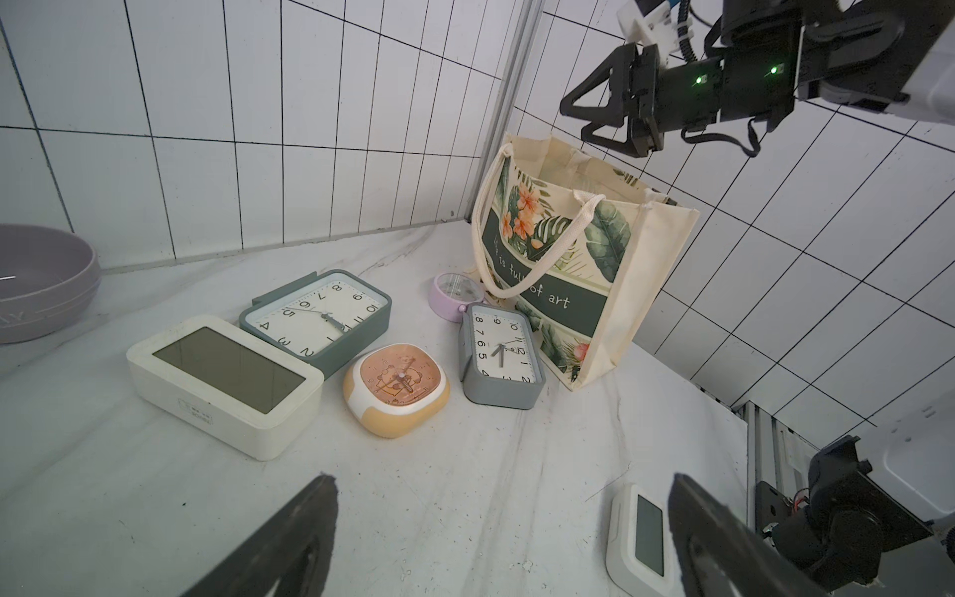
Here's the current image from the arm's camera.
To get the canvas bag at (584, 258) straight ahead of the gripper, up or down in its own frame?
Down
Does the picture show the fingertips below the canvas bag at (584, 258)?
Yes
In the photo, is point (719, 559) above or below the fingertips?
Below
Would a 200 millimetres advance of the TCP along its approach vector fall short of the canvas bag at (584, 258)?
Yes
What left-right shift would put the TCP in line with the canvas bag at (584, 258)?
0.115 metres to the right
